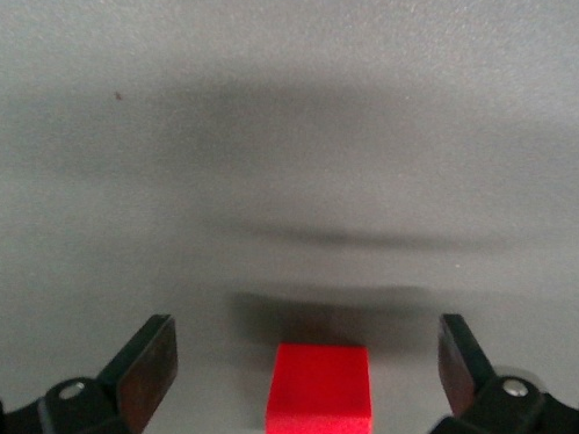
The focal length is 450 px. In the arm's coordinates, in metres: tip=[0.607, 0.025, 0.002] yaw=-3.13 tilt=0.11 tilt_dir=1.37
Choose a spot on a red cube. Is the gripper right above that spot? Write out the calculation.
Red cube: pixel (318, 409)
Where the gripper would land: (300, 320)
Gap right in the image ≈ 0.008 m
Gap up in the image ≈ -0.012 m
Image right, in the arm's axes = (cos(yaw), sin(yaw)) = (cos(-3.13), sin(-3.13)) = (-1.000, -0.012)
Image up, in the arm's axes = (-sin(yaw), cos(yaw)) = (0.012, -1.000)
Move = gap right · image right + gap up · image up = 0.008 · (-1.000, -0.012) + (-0.012) · (0.012, -1.000) = (-0.008, 0.012) m
Goal = tip + move = (0.607, 0.025) + (-0.008, 0.012) = (0.599, 0.037) m
Length of the move = √((-0.008)² + 0.012²) = 0.014 m
Lined up (within 0.02 m)? 0.014 < 0.02, so yes
